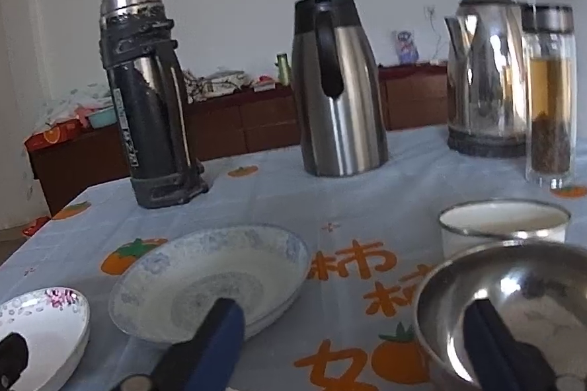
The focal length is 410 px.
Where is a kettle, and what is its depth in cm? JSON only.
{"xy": [334, 67], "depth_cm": 47.9}
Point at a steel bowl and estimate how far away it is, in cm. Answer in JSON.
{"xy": [566, 300], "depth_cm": 20.7}
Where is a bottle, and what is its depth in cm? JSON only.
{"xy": [547, 23], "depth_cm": 38.4}
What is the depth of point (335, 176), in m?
0.577
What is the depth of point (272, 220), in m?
0.469
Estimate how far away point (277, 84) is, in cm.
228.6
